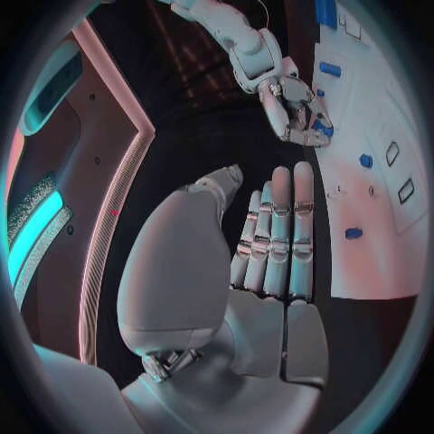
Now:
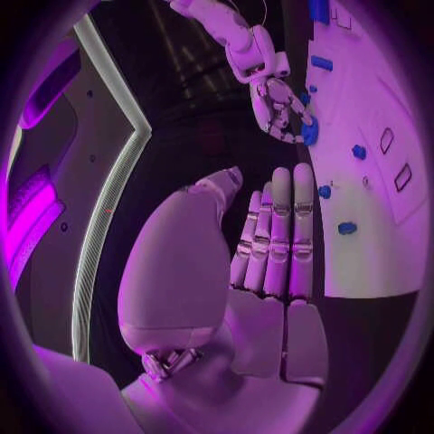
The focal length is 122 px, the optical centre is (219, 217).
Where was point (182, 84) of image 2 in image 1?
[184, 84]
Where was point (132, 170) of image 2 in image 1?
[136, 171]
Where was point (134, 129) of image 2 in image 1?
[137, 131]
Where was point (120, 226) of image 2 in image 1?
[126, 227]
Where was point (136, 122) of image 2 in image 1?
[139, 123]
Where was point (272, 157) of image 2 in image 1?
[276, 158]
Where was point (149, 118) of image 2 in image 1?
[152, 119]
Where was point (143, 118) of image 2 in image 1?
[146, 119]
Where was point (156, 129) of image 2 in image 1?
[160, 130]
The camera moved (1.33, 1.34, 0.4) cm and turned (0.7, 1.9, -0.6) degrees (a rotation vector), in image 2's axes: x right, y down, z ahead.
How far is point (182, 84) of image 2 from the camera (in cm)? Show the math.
In image 1: (184, 84)
Lens distortion: too large to triangulate
Estimated depth ≈ 105.5 cm
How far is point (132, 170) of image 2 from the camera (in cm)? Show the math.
In image 1: (136, 171)
Lens distortion: too large to triangulate
Estimated depth ≈ 130.6 cm
